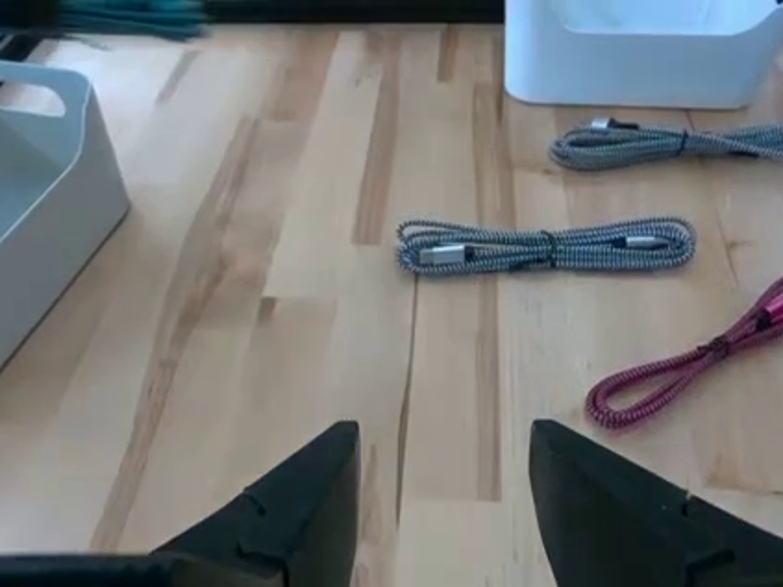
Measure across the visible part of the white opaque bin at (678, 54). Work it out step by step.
Actual size ≈ 18.1 cm
Opposite edges: (506, 54), (776, 54)
Size in pixels = 776 - 506 = 270 px
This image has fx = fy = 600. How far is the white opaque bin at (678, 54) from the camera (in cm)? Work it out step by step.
Distance = focal length × actual size / size in pixels = 600 × 18.1 / 270 = 40.2 cm
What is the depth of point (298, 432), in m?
0.29
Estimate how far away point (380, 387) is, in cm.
30.3
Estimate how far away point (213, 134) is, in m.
0.45
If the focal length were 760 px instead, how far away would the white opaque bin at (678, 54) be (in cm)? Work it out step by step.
Distance = focal length × actual size / size in pixels = 760 × 18.1 / 270 = 50.9 cm
